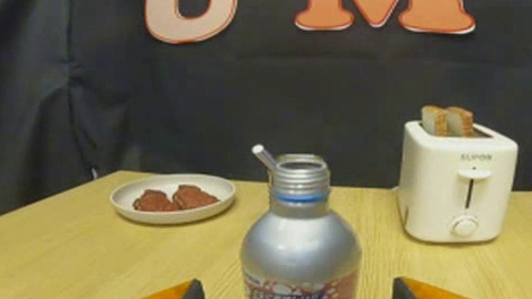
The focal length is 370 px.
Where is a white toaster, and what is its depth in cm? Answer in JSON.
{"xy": [456, 184], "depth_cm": 43.6}
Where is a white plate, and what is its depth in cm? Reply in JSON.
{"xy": [174, 197], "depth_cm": 63.7}
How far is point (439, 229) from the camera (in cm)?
45.5
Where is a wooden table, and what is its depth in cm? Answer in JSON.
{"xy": [5, 267], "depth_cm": 37.9}
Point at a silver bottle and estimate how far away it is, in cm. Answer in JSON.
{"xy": [302, 267], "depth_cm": 19.5}
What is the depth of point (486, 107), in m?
0.728
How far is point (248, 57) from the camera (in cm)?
90.5
